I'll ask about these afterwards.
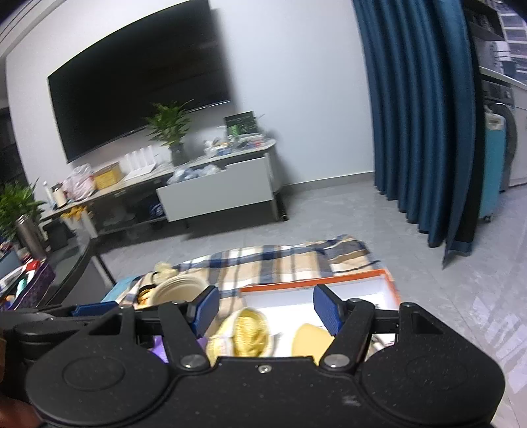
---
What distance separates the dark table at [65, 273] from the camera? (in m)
0.51 meters.
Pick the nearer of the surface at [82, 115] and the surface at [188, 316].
The surface at [188, 316].
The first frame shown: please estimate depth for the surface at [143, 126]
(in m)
1.38 meters.
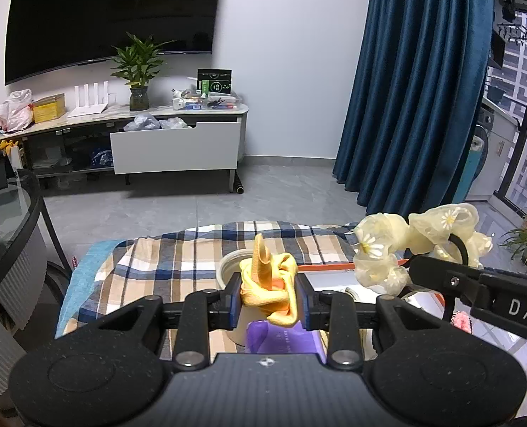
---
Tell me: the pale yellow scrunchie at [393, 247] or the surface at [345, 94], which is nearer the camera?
The pale yellow scrunchie at [393, 247].
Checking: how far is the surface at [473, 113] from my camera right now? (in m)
0.68 meters.
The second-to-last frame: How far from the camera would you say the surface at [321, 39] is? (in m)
1.18 meters.
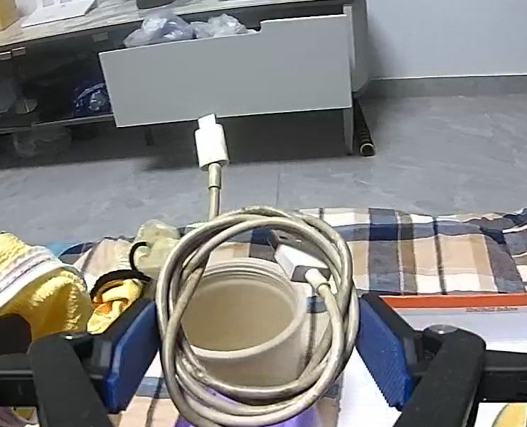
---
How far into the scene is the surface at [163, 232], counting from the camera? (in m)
0.44 meters.
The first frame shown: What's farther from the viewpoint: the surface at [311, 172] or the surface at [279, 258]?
The surface at [311, 172].
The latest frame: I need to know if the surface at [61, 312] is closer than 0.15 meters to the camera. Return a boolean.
False
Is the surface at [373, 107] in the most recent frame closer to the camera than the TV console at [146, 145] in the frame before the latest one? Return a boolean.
False
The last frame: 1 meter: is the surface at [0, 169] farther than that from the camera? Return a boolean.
True
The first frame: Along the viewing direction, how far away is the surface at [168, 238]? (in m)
1.52 meters.
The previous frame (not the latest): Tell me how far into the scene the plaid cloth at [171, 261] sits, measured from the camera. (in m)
0.42 meters.
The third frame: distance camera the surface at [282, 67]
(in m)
1.19 meters.
